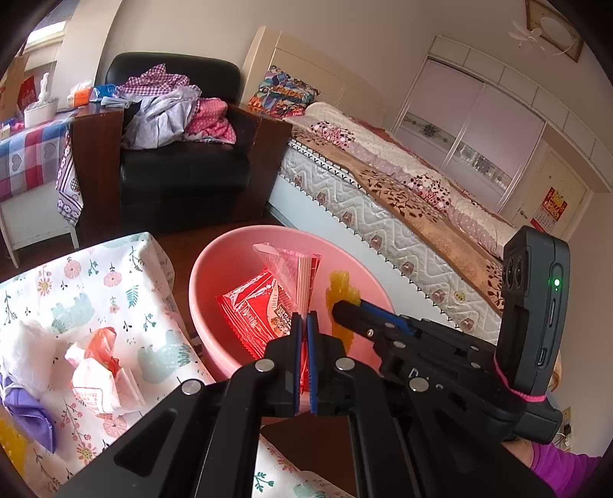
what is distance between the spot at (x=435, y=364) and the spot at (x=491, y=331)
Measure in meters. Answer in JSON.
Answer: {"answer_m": 0.797}
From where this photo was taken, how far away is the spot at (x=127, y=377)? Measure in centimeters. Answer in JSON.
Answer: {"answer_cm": 13.4}
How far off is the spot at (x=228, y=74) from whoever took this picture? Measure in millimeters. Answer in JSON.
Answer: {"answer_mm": 996}
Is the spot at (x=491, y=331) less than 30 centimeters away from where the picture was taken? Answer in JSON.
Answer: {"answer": false}
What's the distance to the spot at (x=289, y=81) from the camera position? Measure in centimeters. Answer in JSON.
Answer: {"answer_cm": 117.7}
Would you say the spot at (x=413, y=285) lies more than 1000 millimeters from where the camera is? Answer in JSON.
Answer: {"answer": false}
